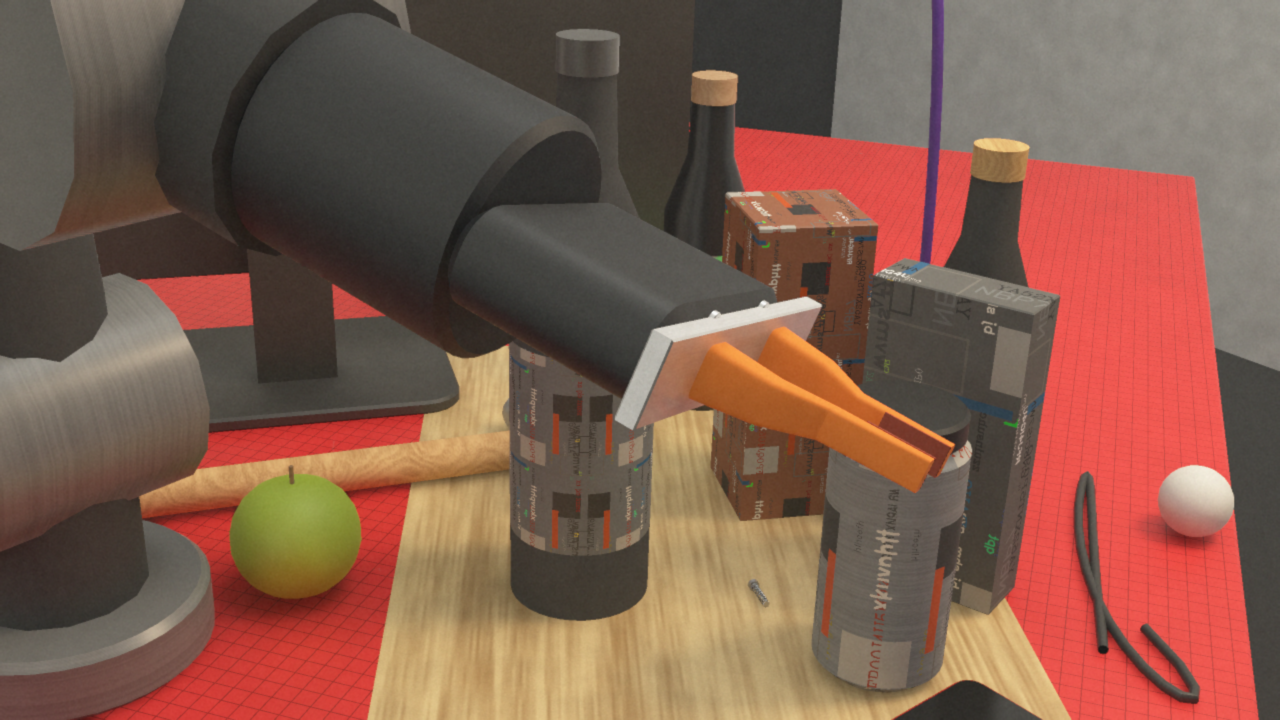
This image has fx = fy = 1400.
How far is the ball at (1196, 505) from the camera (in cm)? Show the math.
Real span ≈ 4.1 cm
Edges: (1196, 466), (1196, 536)
Span in pixels = 536 - 466 = 70 px
Depth = focal length · real span / span in pixels = 1400 · 4.1 / 70 = 82.0 cm
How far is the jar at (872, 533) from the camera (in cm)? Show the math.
Real span ≈ 6.5 cm
Edges: (822, 526), (958, 545)
Span in pixels = √((958 - 822)² + (545 - 526)²) = 137 px
Depth = focal length · real span / span in pixels = 1400 · 6.5 / 137 = 66.4 cm
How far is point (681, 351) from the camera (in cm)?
32.3
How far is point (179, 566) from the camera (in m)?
0.717
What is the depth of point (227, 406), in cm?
95.0
